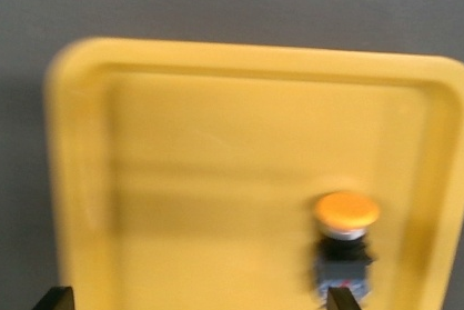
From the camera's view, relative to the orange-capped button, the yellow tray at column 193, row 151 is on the left.
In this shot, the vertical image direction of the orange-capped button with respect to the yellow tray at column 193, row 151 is down.
